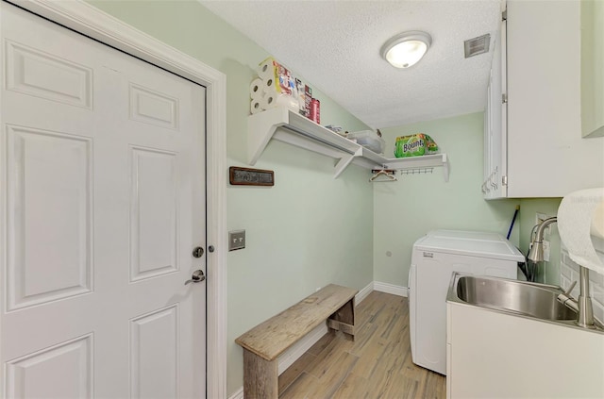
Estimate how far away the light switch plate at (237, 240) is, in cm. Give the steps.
Edges: (237, 230), (237, 250)
True size ≈ 12.8 cm
Size in the image = 250 - 230 = 20 px
Focal length ≈ 240 px
Depth = focal length * true size / size in the image = 240 * 12.8 / 20 = 153.6 cm
